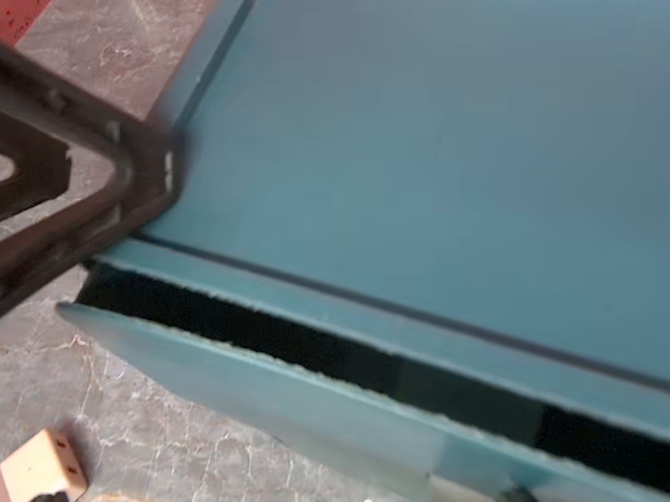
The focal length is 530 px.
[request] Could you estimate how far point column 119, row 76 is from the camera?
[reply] about 0.49 m
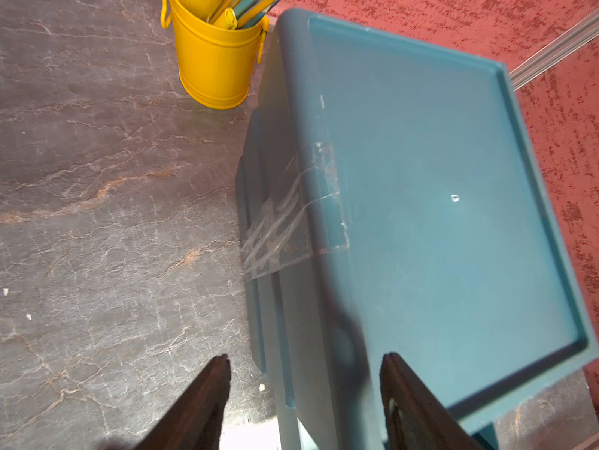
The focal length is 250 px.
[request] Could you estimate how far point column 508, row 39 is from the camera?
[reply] about 0.54 m
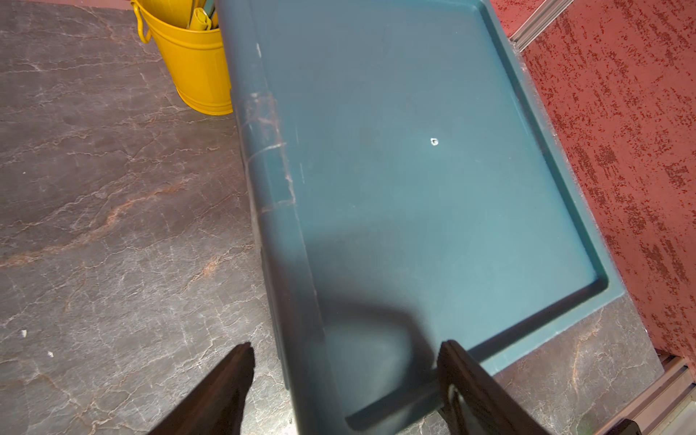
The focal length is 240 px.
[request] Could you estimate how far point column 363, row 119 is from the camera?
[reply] about 0.12 m
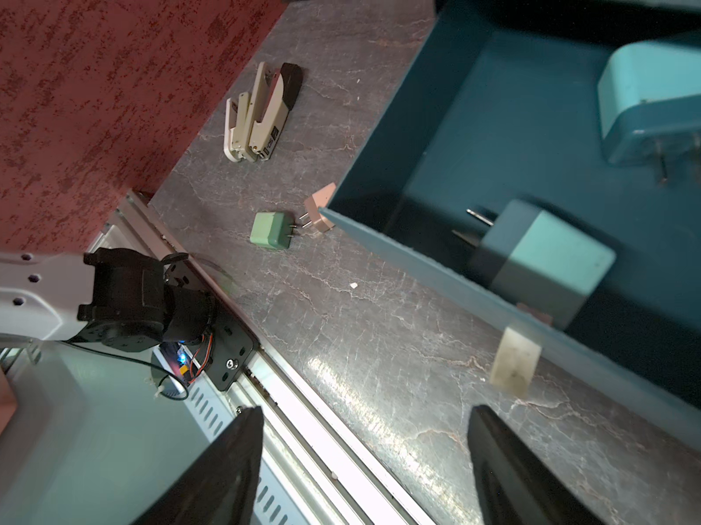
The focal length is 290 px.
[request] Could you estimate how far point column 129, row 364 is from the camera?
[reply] about 0.44 m
